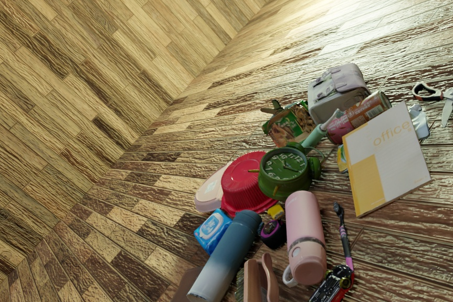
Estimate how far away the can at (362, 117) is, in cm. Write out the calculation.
Edge pixels: (328, 138), (385, 95)
True span across the view ≈ 15.5 cm
Span in pixels = √((385 - 328)² + (138 - 95)²) = 71 px
Focal length ≈ 480 px
Depth = focal length × true span / span in pixels = 480 × 15.5 / 71 = 104.8 cm
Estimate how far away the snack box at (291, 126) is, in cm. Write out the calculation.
Edge pixels: (262, 125), (316, 125)
True span across the view ≈ 13.2 cm
Span in pixels = 316 - 262 = 54 px
Depth = focal length × true span / span in pixels = 480 × 13.2 / 54 = 117.3 cm
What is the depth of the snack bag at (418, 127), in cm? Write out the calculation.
Edge pixels: (338, 166), (426, 118)
True span across the view ≈ 19.7 cm
Span in pixels = √((426 - 338)² + (166 - 118)²) = 100 px
Depth = focal length × true span / span in pixels = 480 × 19.7 / 100 = 94.6 cm
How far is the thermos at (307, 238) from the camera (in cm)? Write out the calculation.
Edge pixels: (308, 191), (304, 285)
True span across the view ≈ 16.6 cm
Span in pixels = √((308 - 304)² + (285 - 191)²) = 94 px
Depth = focal length × true span / span in pixels = 480 × 16.6 / 94 = 84.8 cm
